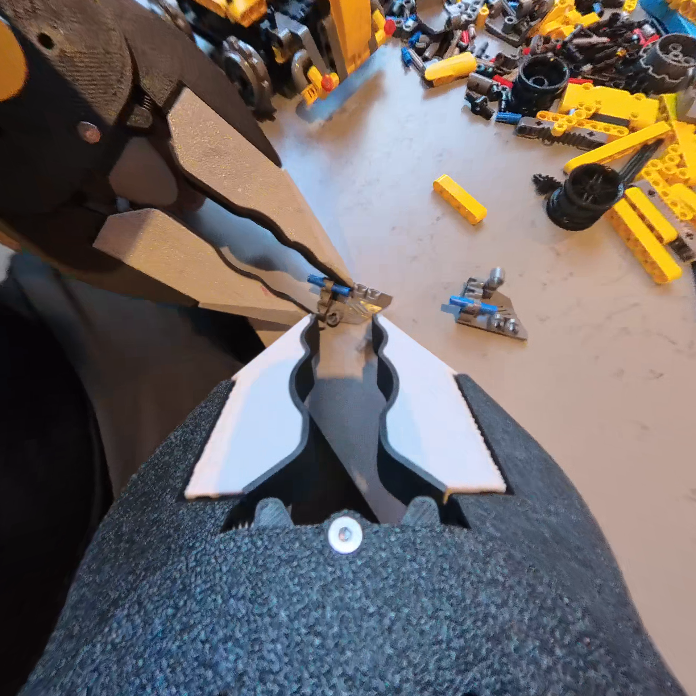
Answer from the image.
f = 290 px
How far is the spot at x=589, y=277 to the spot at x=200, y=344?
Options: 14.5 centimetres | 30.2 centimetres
30.2 centimetres

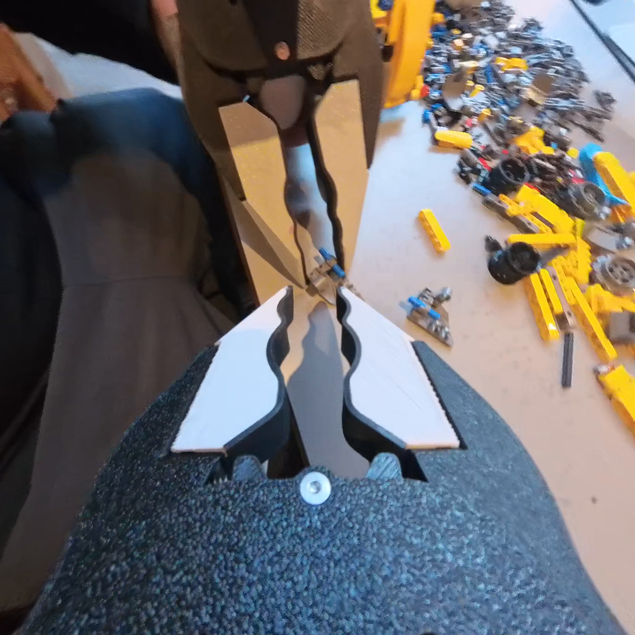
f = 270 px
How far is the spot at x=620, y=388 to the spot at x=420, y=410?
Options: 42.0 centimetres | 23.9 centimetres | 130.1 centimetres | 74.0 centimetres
23.9 centimetres

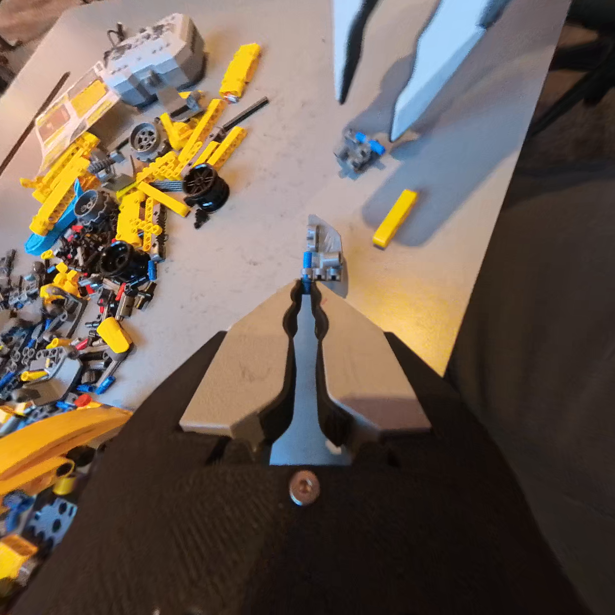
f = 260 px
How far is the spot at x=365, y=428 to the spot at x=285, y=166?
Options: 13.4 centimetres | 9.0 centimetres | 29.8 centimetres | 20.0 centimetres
20.0 centimetres

